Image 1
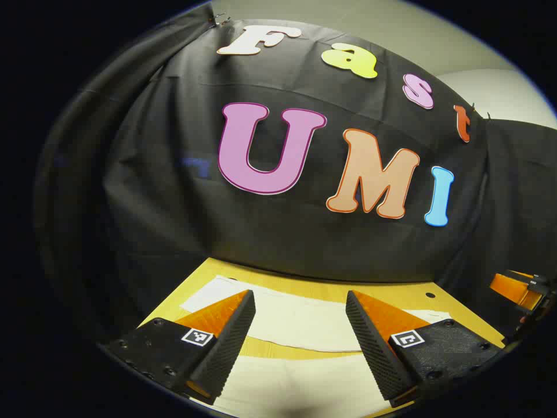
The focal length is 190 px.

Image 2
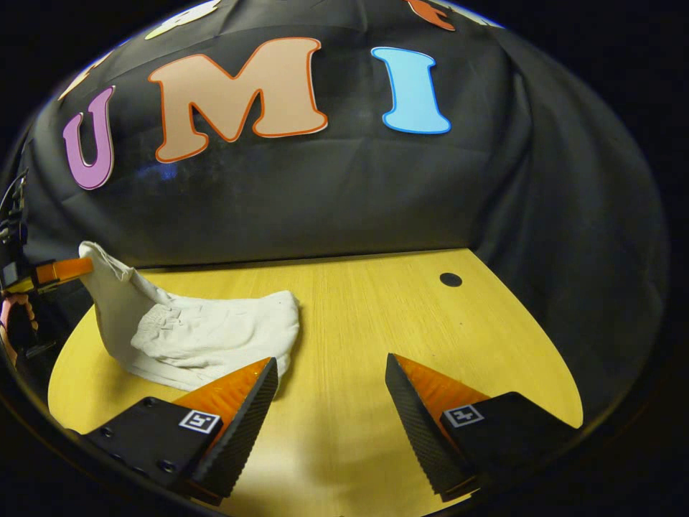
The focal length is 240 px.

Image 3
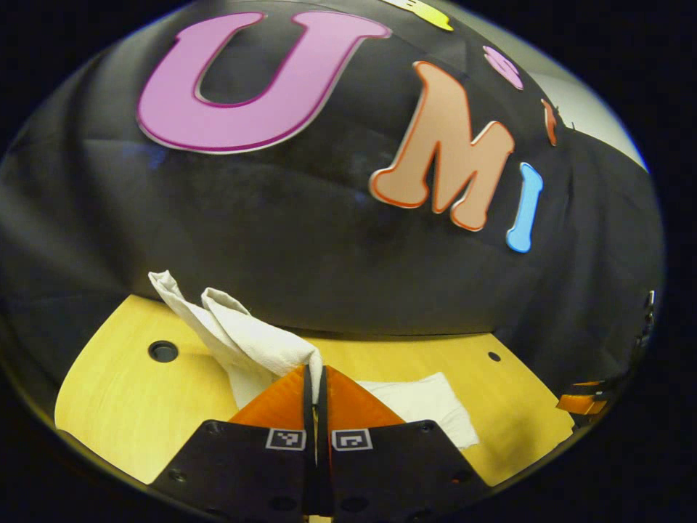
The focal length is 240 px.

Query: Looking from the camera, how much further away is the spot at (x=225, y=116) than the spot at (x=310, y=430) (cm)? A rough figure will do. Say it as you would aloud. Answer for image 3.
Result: ten centimetres
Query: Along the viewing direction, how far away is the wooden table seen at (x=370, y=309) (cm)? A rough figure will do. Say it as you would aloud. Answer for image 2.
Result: forty-four centimetres
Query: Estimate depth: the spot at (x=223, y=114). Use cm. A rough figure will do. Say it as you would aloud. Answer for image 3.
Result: seventeen centimetres
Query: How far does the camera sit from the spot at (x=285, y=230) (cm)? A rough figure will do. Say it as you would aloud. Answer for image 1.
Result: fifty-nine centimetres
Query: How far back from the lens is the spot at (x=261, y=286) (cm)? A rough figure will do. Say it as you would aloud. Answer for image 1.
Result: fifty-five centimetres
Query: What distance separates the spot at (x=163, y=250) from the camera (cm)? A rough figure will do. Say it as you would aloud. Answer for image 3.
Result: twenty-four centimetres
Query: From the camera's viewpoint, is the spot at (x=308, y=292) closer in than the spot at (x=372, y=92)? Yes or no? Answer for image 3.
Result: no
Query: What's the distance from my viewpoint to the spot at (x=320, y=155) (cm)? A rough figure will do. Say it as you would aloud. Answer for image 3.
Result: twenty-three centimetres
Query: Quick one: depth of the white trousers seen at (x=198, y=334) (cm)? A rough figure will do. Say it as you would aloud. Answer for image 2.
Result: thirty-two centimetres
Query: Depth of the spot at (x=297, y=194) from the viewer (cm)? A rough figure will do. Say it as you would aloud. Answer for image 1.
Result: fifty-five centimetres
